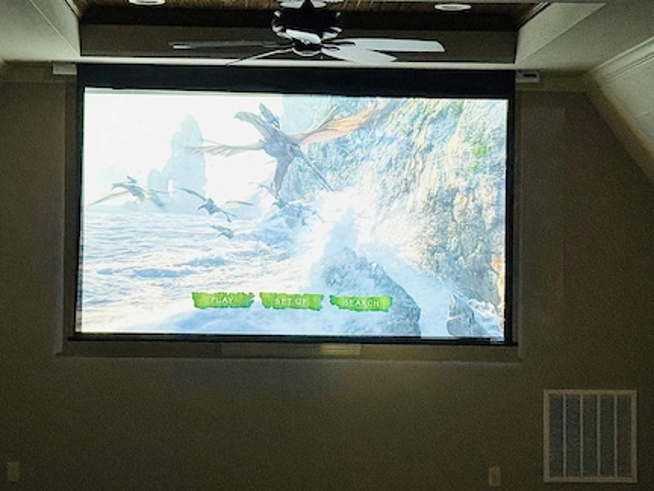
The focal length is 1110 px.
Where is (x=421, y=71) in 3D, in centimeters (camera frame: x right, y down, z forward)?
(58, -106, 675)

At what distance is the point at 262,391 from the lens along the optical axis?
22.0 ft

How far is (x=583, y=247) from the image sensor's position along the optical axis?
6.87 m

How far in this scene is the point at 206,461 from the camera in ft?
21.9

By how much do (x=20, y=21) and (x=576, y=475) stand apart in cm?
417

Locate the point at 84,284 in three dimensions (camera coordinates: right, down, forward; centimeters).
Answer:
(-148, 23, 668)

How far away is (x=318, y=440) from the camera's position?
6.73 metres

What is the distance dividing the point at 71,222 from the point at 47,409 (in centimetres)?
114

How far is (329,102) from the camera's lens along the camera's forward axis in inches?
266

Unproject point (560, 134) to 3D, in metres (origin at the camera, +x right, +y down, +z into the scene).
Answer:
(1.44, -0.69, 6.87)

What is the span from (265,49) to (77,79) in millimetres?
1982

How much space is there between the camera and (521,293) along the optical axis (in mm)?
6838

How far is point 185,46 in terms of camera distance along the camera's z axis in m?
5.06

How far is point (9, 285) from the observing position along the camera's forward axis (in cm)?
663

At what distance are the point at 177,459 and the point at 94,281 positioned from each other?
1.19 m

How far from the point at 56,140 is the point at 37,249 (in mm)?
673

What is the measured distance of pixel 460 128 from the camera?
22.3 ft

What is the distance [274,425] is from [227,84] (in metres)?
2.09
